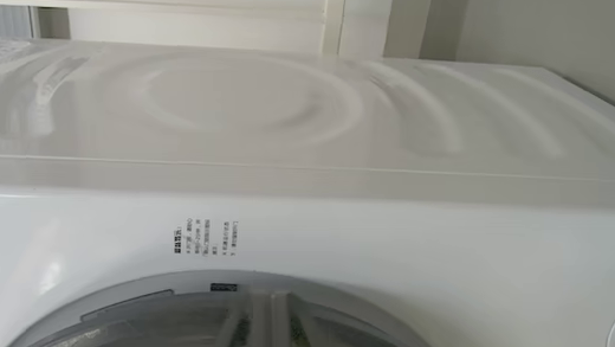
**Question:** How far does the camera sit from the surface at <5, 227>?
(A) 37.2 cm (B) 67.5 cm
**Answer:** (A)

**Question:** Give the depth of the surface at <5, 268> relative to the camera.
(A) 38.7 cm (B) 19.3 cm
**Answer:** (A)

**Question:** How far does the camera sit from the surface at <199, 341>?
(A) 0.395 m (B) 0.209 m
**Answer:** (A)

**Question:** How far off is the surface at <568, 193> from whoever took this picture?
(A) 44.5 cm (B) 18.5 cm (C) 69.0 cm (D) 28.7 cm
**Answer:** (A)

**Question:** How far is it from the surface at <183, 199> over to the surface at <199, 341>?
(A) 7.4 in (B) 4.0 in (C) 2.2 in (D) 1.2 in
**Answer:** (B)

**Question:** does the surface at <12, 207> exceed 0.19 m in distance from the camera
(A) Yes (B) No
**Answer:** (A)

